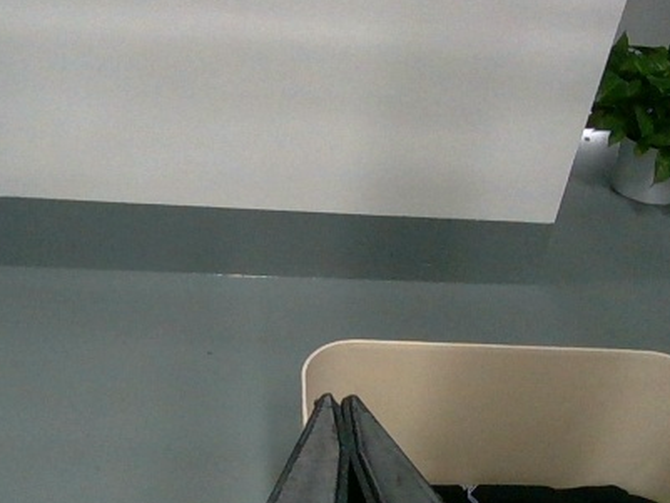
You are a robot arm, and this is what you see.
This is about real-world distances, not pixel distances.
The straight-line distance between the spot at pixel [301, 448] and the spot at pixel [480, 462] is 626 mm.
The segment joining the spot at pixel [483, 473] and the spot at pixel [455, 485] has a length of 30 mm.
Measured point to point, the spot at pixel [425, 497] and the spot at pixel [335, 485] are 10 mm apart.
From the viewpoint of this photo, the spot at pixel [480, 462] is 663 mm away.
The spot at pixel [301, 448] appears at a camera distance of 83 mm.
